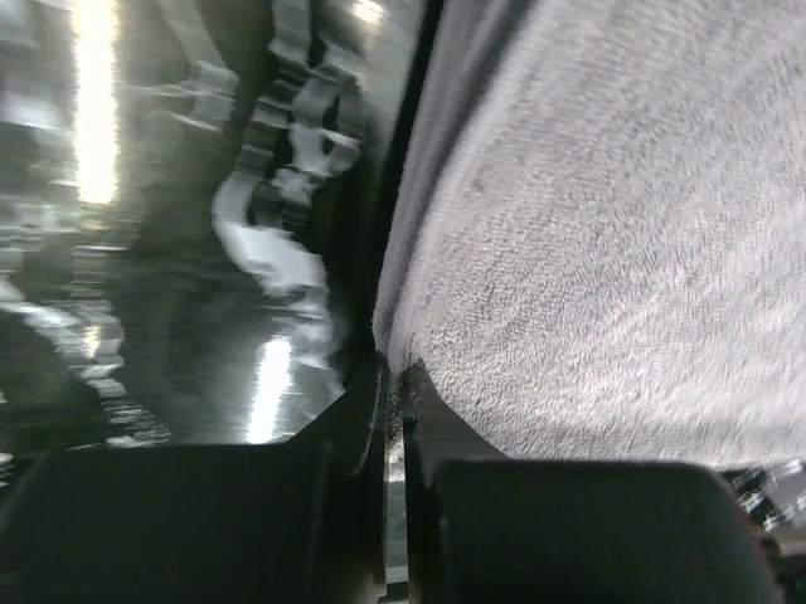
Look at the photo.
1. pointing line of jaws within 4 cm of the grey cloth near 595,290
nope
2. From the camera, how far is the grey cloth near 595,290? (in cm) No need to be exact.
~15 cm
